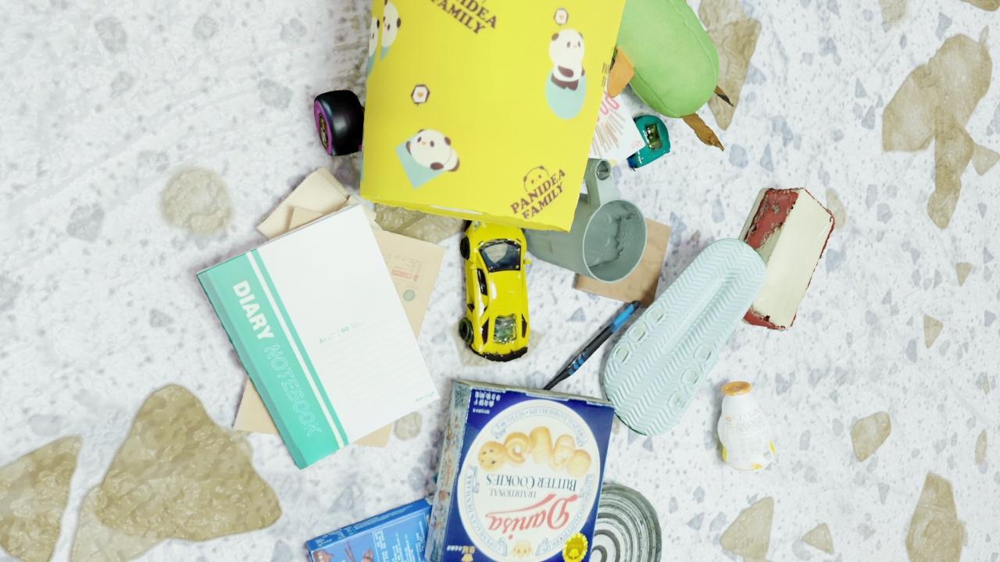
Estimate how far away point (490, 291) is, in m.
0.711
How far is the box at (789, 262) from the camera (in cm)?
88.7
